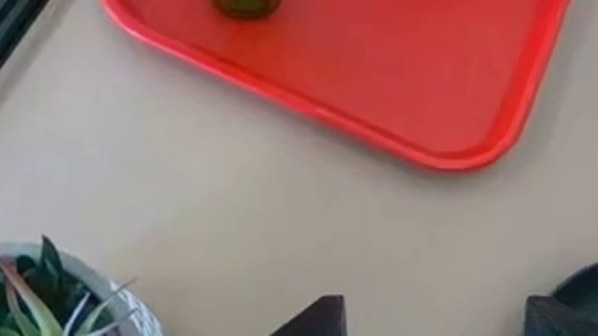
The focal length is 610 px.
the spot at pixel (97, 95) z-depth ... 49.1cm
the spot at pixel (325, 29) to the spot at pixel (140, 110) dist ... 16.0cm
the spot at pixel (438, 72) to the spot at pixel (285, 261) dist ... 20.0cm
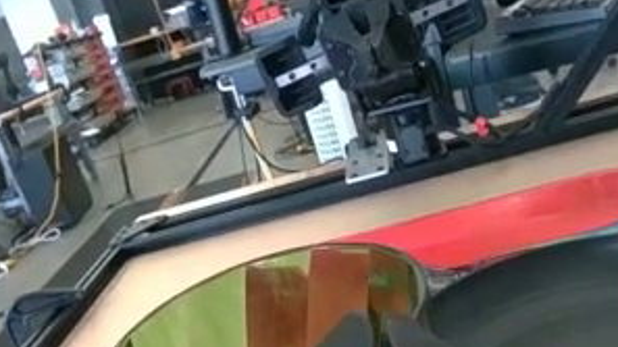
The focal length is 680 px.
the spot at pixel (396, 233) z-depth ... 62.6cm
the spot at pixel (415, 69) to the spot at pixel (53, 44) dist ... 584.9cm
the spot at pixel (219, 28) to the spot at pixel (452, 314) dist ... 121.5cm
